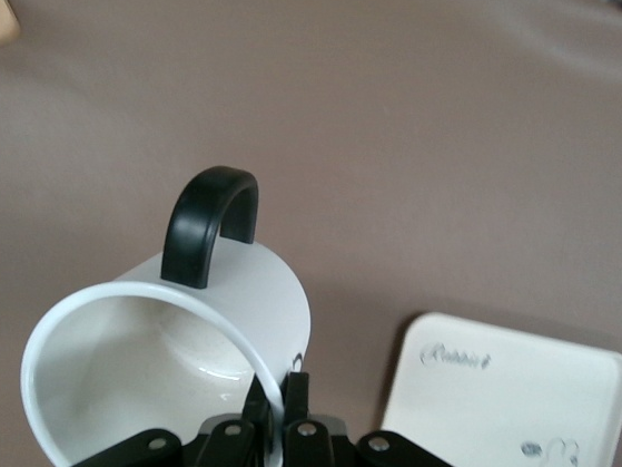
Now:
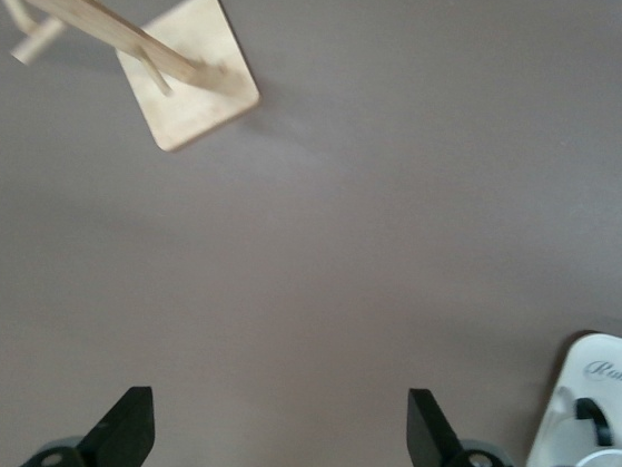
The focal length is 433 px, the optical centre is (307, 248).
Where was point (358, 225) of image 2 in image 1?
[163, 201]
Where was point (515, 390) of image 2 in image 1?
[355, 387]
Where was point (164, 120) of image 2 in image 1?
out of view
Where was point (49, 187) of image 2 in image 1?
out of view
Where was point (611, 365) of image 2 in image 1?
[445, 345]
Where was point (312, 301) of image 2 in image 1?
hidden
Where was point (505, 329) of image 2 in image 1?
[341, 318]
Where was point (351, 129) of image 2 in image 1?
[149, 79]
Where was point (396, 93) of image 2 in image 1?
[205, 39]
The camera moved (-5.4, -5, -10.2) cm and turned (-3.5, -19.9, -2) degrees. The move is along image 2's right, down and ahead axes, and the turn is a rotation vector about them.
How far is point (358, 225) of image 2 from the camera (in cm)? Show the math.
Same point in image 1: (163, 201)
Lens distortion: small
Corrected for the turn = (163, 201) rotated by (3.5, 19.9, 2) degrees = (320, 175)
Shift in y = 175 - 225 = -50 px
Pixels from centre = 175 - 248 = -73 px
Depth = (focal length * move down - pixels from centre * move ahead) / shift = (433 * (-5) - (-73) * (-10.2)) / (-50) = (-2165 - 744.6) / (-50) = -2909.6 / (-50) = 58.2 cm
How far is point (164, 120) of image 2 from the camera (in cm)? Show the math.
Same point in image 1: out of view, so can't triangulate
Depth by eye: about 59.9 cm
